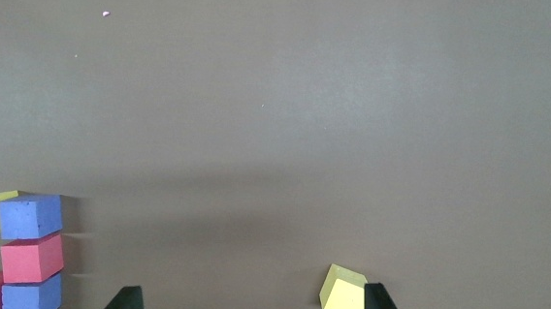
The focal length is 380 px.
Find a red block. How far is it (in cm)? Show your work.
Position in the image: (30, 262)
Opposite edges: (30, 241), (34, 282)
Size in the image = √((34 - 30)² + (282 - 241)²) = 41 px
Real size ≈ 6.5 cm
Distance = focal length × real size / size in the image = 380 × 6.5 / 41 = 60.2 cm
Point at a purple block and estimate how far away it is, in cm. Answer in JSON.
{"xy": [28, 216], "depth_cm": 56.9}
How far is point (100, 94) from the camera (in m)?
0.613
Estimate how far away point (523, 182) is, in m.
0.605
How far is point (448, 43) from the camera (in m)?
0.592
